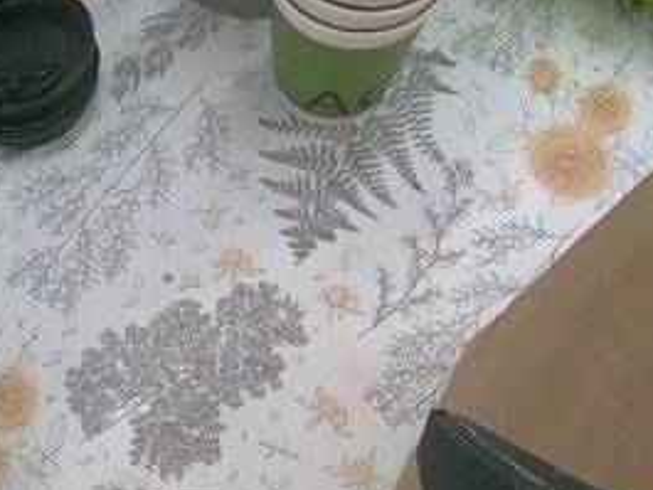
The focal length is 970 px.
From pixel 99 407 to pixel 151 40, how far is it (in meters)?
0.222

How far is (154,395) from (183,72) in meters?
0.193

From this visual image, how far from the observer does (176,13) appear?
580 mm

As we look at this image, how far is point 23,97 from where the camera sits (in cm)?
51.3

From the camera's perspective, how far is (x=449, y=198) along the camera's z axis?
0.554 meters

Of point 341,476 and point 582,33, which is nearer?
point 341,476

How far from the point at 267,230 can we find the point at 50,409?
152mm

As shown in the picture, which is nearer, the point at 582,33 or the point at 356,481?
the point at 356,481

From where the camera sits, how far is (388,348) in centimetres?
51.7

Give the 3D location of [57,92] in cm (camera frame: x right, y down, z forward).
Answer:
(-14.2, -8.1, 50.4)

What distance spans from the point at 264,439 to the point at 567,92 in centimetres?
26.8

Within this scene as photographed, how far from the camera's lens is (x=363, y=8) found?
0.441 metres

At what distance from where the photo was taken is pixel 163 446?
481 mm

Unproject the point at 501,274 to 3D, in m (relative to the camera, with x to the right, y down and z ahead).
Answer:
(0.092, 0.017, 0.541)

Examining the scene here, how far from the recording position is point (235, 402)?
0.495 metres

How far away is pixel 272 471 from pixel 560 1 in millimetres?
330

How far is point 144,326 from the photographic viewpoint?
504 millimetres

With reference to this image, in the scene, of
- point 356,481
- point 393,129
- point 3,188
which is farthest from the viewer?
point 393,129

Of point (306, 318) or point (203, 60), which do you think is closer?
point (306, 318)

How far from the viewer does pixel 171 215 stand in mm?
530

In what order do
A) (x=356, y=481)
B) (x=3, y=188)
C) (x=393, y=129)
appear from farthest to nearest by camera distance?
(x=393, y=129)
(x=3, y=188)
(x=356, y=481)

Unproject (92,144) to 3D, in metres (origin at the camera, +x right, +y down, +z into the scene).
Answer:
(-0.133, -0.058, 0.541)

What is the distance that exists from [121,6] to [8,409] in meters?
0.252
